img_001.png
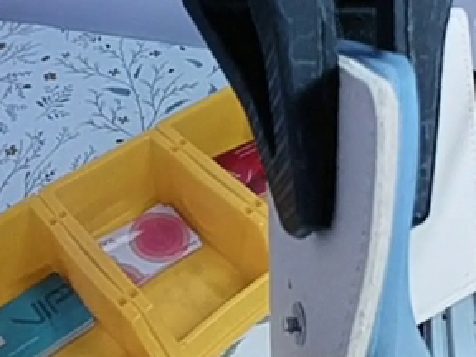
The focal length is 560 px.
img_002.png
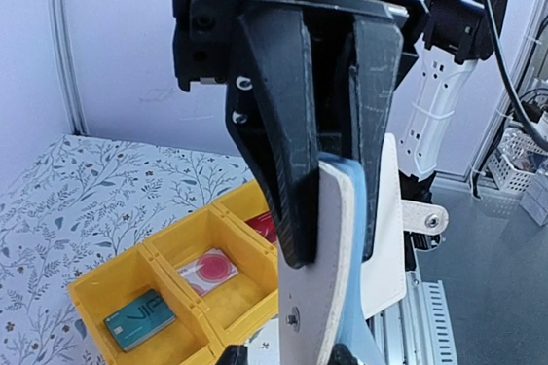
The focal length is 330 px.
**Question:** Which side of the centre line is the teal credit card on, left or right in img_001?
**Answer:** left

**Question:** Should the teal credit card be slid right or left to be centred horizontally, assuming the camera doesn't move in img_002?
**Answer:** right

